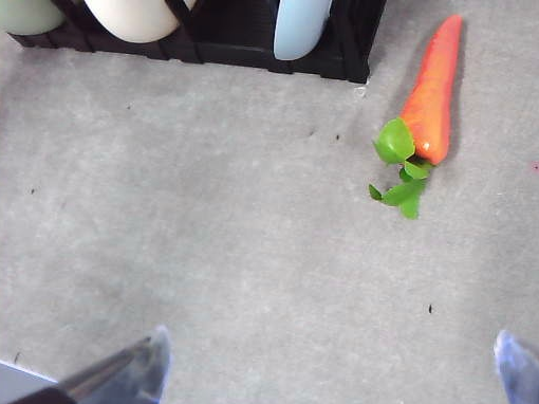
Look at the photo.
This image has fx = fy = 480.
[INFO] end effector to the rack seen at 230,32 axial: 37 centimetres.
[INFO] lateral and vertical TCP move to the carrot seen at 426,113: 7 centimetres right, 4 centimetres up.
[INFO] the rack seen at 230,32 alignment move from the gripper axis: 10 centimetres left, 10 centimetres up.
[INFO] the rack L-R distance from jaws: 10 centimetres left.
